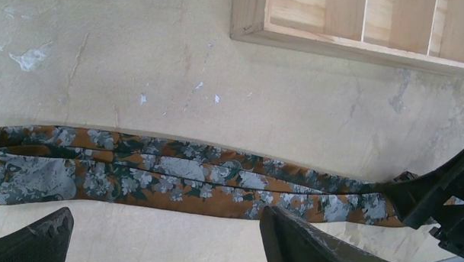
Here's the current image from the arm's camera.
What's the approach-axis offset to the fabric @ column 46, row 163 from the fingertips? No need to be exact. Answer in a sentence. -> Along where the gripper points, the separation between its tips and the fabric @ column 46, row 163 is 6 cm.
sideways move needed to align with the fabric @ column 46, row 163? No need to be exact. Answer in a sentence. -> Laterally, the fabric @ column 46, row 163 lies away from the gripper tips by 9 cm left.
